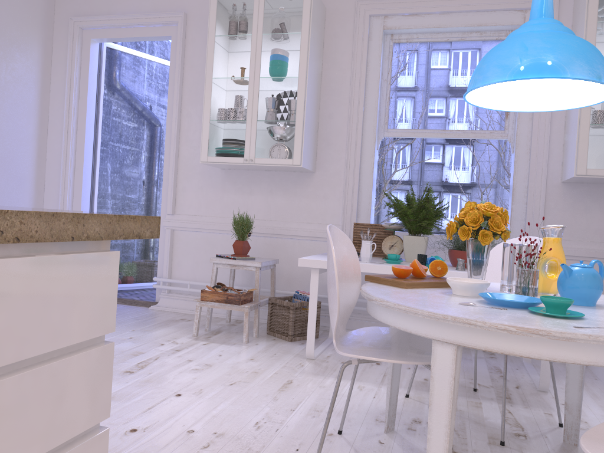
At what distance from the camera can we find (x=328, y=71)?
13.6 ft

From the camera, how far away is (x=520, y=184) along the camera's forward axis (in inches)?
150

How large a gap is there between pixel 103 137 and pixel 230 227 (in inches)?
68.5

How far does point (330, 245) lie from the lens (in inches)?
67.1

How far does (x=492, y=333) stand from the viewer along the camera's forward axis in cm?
132

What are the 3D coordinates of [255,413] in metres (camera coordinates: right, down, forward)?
(-0.20, 0.81, 2.28)

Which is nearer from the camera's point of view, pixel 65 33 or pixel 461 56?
pixel 461 56

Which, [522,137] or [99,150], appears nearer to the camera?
[522,137]

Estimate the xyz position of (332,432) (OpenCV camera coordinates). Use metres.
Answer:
(0.12, 0.84, 2.12)

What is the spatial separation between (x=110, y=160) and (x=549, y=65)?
14.0 ft

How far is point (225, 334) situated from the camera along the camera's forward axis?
12.3 ft

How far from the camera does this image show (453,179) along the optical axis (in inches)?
280

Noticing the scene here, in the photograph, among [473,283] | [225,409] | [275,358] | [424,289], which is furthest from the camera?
[275,358]

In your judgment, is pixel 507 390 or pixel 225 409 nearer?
pixel 225 409

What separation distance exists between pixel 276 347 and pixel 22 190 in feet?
9.27

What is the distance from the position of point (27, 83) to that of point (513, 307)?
457cm

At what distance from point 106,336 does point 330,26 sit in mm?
2854

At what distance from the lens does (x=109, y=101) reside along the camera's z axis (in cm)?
509

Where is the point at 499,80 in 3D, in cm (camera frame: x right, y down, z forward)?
(74, -55, 196)

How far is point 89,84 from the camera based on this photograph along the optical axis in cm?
484

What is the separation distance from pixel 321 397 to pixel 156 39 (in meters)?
3.61

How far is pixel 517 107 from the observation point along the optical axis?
2.39 metres

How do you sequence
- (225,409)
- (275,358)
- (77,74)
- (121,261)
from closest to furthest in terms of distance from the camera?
1. (225,409)
2. (275,358)
3. (77,74)
4. (121,261)
